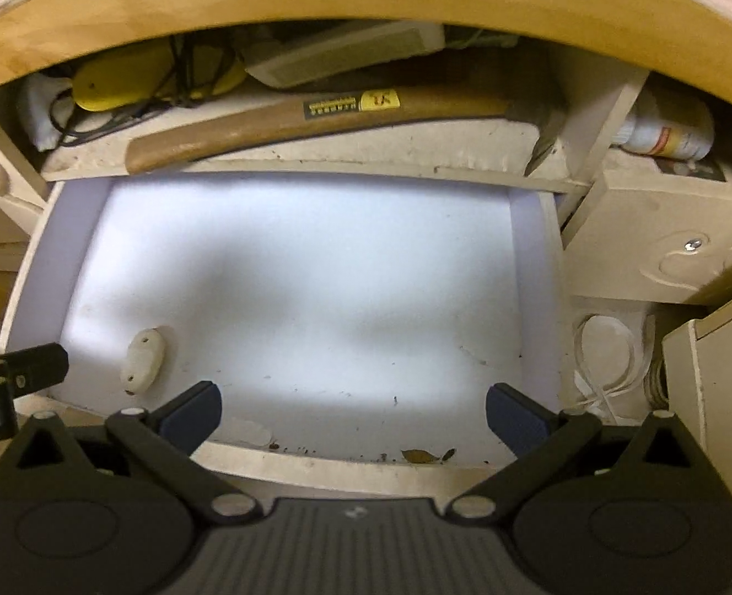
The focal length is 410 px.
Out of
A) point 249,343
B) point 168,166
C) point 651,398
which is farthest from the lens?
point 651,398

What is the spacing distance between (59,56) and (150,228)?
21.5 centimetres

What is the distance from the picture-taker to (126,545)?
4.1 cm

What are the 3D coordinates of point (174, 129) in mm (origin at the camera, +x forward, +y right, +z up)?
(248, -134, 118)

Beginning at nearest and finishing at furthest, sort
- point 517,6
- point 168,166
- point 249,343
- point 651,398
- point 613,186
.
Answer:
point 517,6 < point 613,186 < point 168,166 < point 249,343 < point 651,398

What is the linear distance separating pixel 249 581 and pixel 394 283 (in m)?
0.288

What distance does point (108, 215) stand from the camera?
0.355 metres

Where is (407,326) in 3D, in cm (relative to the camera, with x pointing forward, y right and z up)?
(30.9, 3.1, -2.2)

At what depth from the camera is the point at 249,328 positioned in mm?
310

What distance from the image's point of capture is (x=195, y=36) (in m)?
0.245

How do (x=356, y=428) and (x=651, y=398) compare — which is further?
(x=651, y=398)

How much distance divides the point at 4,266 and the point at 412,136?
0.552m

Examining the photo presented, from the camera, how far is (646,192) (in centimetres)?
21.2

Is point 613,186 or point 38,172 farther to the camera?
point 38,172

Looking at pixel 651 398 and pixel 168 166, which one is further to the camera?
pixel 651 398

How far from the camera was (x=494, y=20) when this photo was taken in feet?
0.459

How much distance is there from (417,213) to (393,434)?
183 millimetres

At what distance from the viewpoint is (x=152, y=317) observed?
0.314 metres

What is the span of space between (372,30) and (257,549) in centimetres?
27.2

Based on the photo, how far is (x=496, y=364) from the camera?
0.296 meters

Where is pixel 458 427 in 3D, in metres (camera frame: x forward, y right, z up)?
(0.280, 0.067, -0.093)

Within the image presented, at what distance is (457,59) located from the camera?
0.869 feet

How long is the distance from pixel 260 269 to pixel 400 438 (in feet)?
0.567
